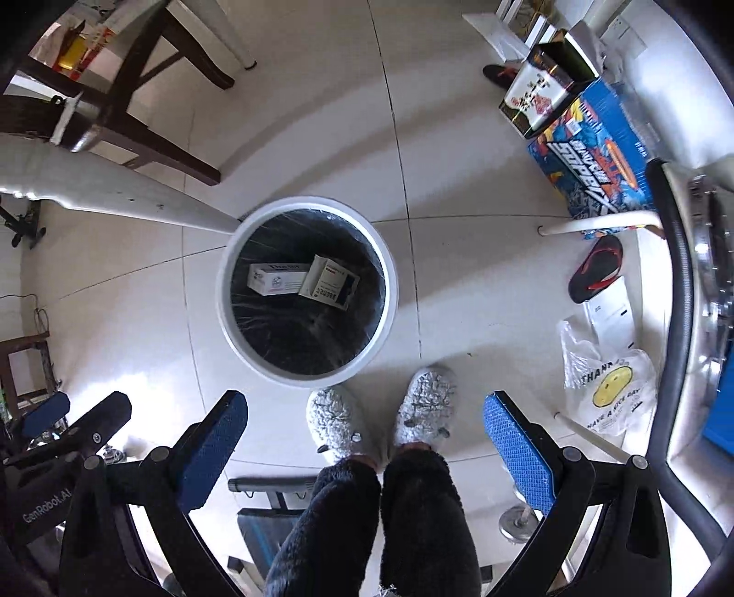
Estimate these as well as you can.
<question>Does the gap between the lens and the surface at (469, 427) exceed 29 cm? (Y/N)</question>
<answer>Y.</answer>
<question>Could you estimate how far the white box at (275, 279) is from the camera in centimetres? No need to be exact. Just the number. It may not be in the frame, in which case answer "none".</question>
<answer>41</answer>
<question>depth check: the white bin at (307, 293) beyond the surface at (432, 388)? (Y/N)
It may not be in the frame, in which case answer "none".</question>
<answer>N.</answer>
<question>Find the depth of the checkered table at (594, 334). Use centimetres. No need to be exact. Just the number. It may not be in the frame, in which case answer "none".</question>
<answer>none</answer>
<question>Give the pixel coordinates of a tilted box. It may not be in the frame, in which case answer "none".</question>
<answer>(331, 282)</answer>
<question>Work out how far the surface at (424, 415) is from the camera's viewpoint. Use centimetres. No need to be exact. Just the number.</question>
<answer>56</answer>
